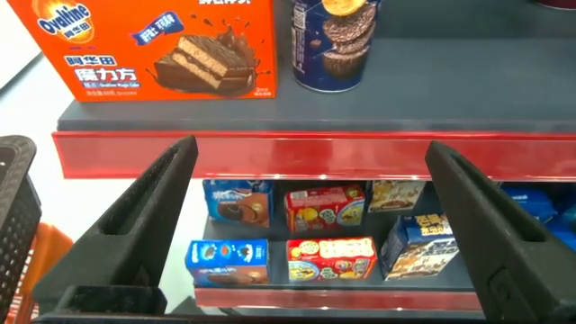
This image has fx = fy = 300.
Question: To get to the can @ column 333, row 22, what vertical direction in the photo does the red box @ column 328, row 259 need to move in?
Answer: up

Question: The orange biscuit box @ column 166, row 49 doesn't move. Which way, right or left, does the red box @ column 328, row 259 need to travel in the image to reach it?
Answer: left

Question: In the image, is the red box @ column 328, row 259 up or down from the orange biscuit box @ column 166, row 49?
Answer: down

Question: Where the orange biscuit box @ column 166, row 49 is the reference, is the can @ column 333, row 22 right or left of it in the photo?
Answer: right

